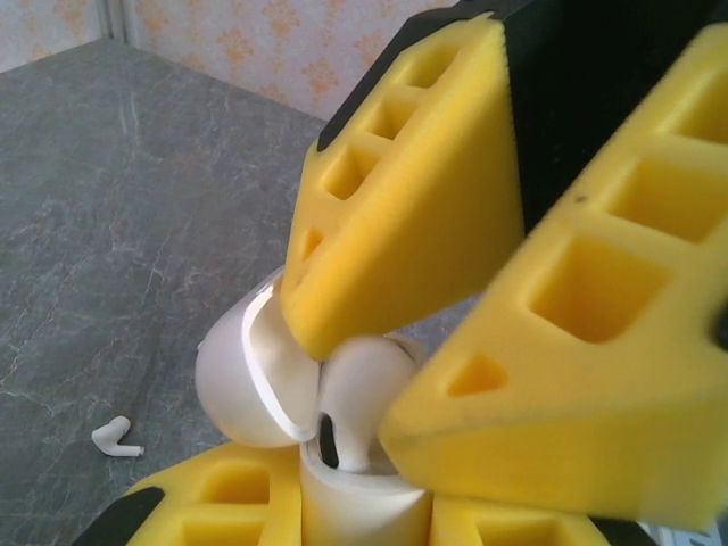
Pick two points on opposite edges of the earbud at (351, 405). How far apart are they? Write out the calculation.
Actual span ≈ 2.0 cm
Edge pixels: (323, 461), (386, 337)
Span in the image = sqrt((386 - 323)^2 + (461 - 337)^2) = 139 px
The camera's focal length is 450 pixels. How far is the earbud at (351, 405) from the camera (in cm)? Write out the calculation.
Depth = focal length * actual span / span in the image = 450 * 2.0 / 139 = 6.5 cm
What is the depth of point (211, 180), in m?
0.494
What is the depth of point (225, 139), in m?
0.555
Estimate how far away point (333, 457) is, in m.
0.063
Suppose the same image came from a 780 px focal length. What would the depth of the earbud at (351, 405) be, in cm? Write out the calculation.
Depth = focal length * actual span / span in the image = 780 * 2.0 / 139 = 11.2 cm
